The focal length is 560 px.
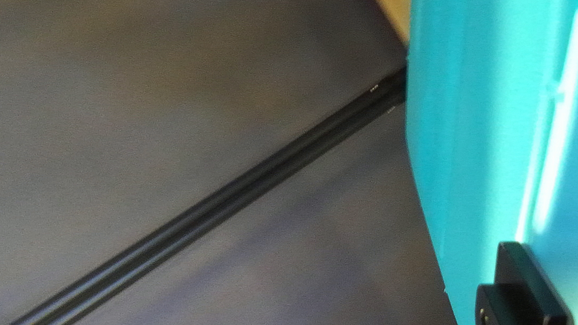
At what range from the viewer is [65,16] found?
2.649ft

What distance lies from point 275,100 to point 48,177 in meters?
0.318

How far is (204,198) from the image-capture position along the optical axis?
2.608ft

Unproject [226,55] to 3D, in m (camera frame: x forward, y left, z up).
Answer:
(0.839, 0.086, 0.151)

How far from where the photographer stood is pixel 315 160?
831 mm

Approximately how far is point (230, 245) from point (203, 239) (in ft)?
0.120

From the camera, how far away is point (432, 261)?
0.841 meters

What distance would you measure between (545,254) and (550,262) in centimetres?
1.0

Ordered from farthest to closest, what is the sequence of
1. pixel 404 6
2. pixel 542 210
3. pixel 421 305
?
pixel 421 305
pixel 404 6
pixel 542 210

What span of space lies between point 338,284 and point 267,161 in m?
0.205

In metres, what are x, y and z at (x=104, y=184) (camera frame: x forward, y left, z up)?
(0.779, 0.241, -0.032)

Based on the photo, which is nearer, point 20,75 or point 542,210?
point 542,210

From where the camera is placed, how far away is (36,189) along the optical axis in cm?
76.3

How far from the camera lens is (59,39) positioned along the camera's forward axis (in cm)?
80.1

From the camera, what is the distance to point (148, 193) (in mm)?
786

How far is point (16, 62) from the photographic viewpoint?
2.579 ft

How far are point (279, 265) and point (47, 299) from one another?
29.7cm

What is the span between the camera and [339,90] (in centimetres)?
86.2

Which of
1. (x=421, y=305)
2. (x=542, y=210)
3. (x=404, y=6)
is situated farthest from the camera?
(x=421, y=305)

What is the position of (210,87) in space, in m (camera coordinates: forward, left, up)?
(0.827, 0.107, 0.104)

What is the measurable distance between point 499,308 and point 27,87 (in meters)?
0.772

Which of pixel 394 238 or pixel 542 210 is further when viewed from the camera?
pixel 394 238
